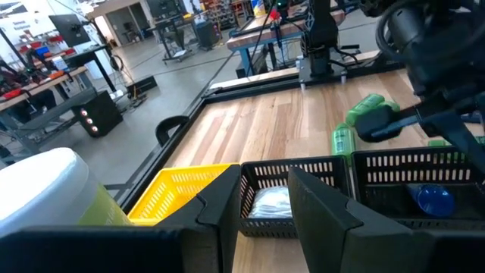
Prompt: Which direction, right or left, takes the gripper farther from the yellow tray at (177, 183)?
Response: right

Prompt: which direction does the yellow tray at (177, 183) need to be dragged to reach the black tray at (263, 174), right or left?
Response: right

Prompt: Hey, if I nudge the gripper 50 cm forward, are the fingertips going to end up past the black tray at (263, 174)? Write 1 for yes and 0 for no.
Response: 1

